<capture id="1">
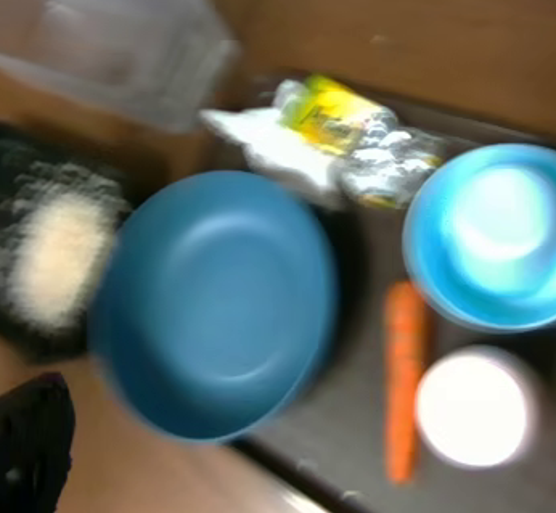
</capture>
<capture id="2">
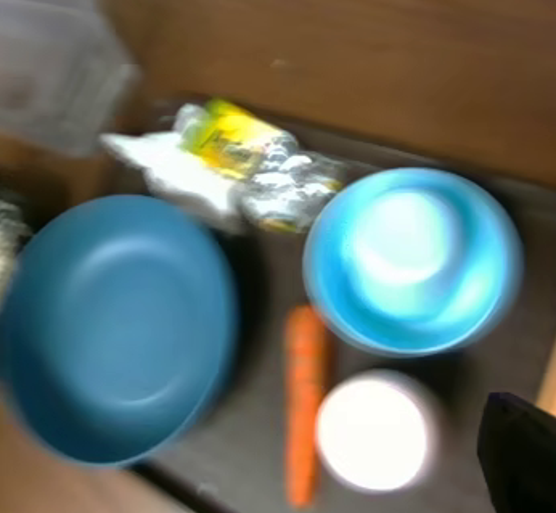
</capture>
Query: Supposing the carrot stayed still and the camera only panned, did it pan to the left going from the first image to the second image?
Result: no
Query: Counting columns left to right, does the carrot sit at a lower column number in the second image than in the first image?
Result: yes
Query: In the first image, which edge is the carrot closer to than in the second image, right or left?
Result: right
